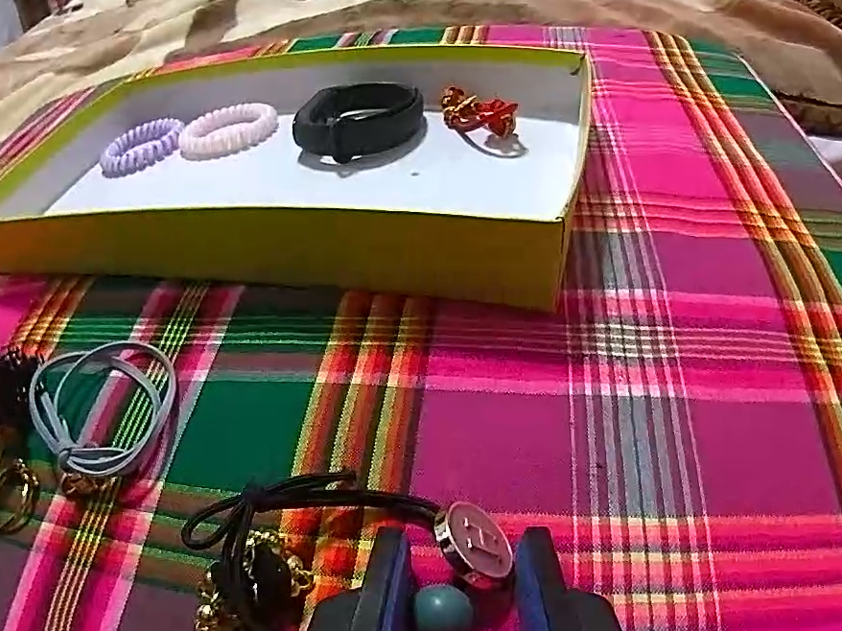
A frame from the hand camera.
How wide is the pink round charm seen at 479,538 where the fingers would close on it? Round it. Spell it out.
Two centimetres

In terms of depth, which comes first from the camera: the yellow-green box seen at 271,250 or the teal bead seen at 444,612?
The teal bead

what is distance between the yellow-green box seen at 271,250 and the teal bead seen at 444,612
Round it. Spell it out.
Twelve centimetres

